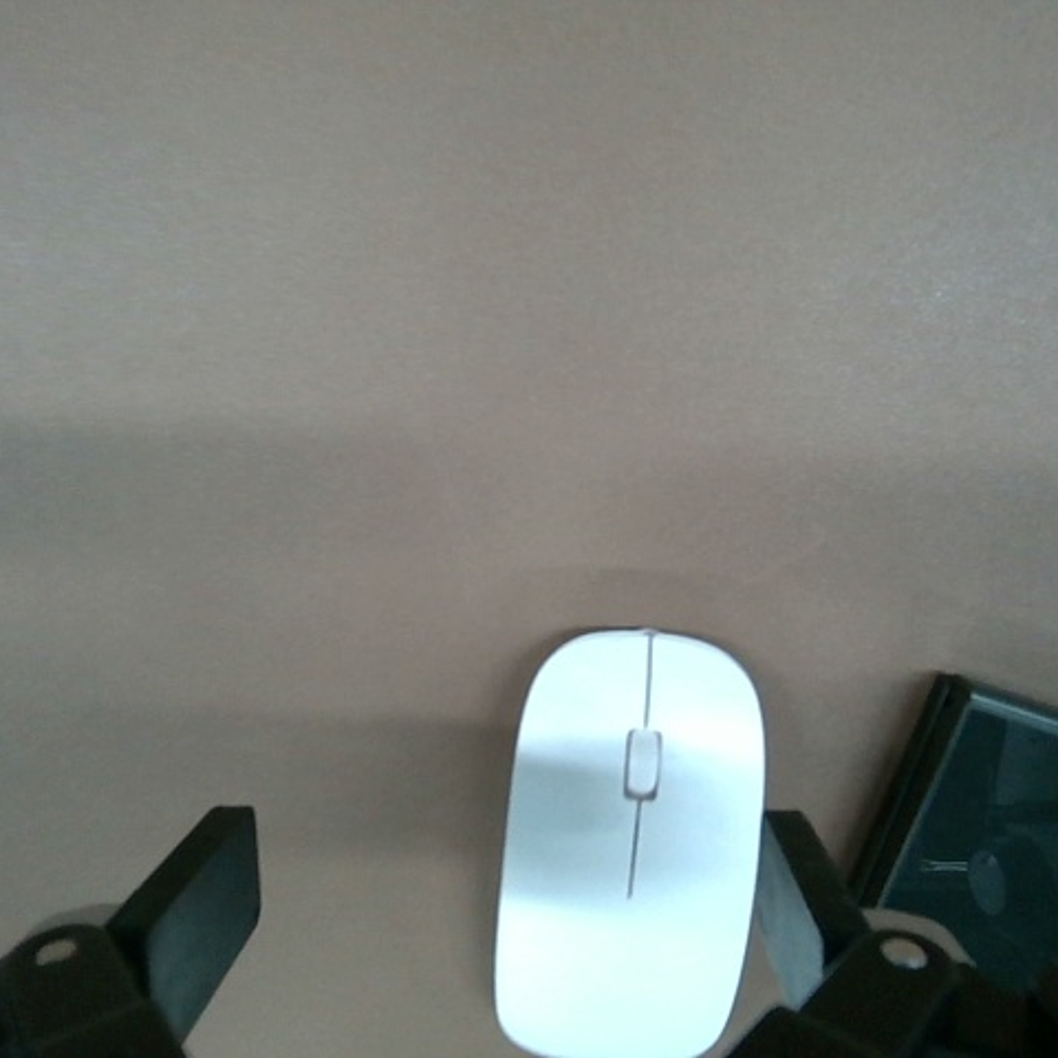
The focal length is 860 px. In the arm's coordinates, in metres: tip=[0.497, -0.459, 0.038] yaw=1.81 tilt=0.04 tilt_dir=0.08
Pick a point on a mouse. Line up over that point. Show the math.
Mouse: at (633, 871)
Where the gripper would land: (516, 805)
Offset right in the image ≈ 0.025 m
Offset up in the image ≈ -0.014 m
Image right, in the arm's axes = (cos(yaw), sin(yaw)) = (cos(1.81), sin(1.81)) = (-0.237, 0.972)
Image up, in the arm's axes = (-sin(yaw), cos(yaw)) = (-0.972, -0.237)
Move = offset right × image right + offset up × image up = 0.025 × (-0.237, 0.972) + (-0.014) × (-0.972, -0.237) = (0.008, 0.028) m
New position = tip + move = (0.497, -0.459) + (0.008, 0.028) = (0.505, -0.431) m
Distance to move = √(0.008² + 0.028²) = 0.029 m
Already lined up (within 0.02 m)? 0.029 ≥ 0.02, so no
